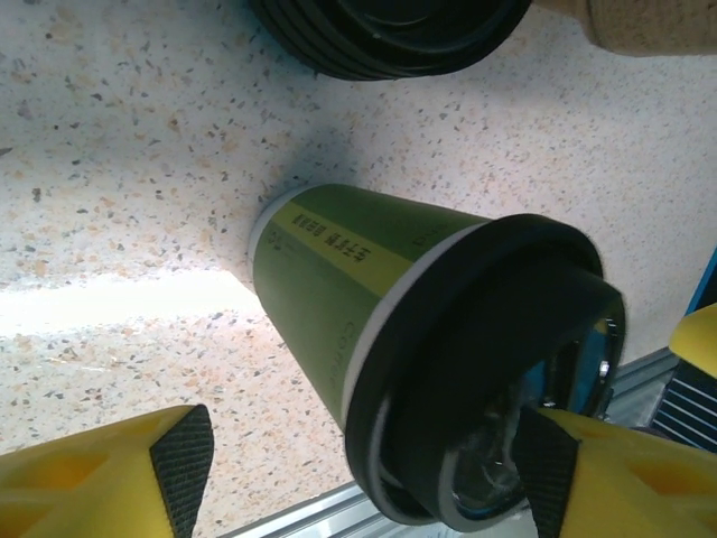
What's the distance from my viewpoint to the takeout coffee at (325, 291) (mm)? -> It's 116 mm away.
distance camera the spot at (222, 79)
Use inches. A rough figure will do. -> About 6 in from the camera.
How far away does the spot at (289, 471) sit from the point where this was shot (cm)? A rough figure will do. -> The spot at (289, 471) sits about 25 cm away.
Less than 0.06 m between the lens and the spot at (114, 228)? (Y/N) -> N
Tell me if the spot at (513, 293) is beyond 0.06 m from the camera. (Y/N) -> Y
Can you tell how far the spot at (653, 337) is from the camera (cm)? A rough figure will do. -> About 51 cm from the camera.
